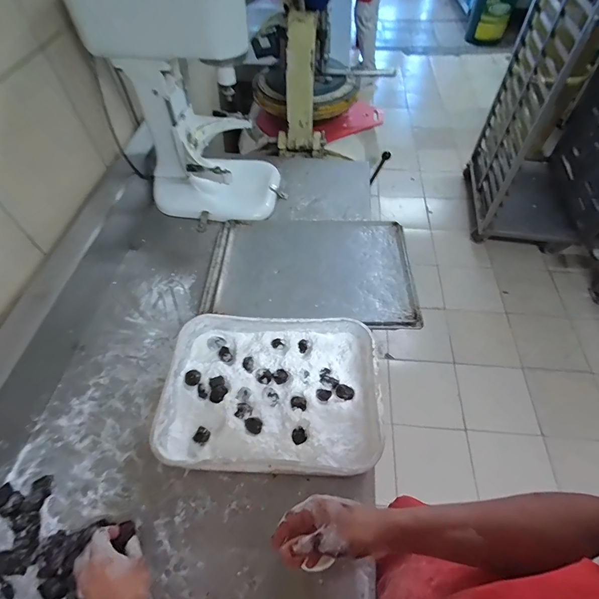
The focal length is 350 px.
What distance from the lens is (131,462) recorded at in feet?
2.080

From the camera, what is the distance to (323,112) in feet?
4.057

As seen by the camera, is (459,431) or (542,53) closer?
(459,431)

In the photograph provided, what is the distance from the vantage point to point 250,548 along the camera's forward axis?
0.551m

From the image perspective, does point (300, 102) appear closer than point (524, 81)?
Yes

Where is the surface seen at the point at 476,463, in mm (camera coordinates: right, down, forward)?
(687, 636, 1360)

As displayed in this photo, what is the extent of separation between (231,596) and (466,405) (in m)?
1.251

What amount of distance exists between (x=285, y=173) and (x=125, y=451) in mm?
882

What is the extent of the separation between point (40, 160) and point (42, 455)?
0.581 m

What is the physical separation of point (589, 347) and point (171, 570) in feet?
6.120

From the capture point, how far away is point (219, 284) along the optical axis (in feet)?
2.772

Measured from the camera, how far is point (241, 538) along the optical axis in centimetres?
56.0

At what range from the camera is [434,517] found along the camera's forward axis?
0.386 meters

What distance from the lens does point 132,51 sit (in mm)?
696

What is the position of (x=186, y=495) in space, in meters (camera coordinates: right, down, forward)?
(-0.194, 0.336, 0.600)

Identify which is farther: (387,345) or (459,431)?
(387,345)

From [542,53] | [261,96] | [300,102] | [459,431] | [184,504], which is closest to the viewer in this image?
[184,504]

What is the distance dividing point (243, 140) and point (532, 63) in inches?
57.44

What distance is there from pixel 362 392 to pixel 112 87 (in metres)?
0.964

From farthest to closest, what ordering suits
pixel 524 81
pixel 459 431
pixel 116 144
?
1. pixel 524 81
2. pixel 459 431
3. pixel 116 144

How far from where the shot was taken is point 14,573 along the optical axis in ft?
1.756

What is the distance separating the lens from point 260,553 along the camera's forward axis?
54.9 cm

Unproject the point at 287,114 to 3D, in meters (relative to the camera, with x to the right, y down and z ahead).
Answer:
(-0.039, -0.613, 1.165)
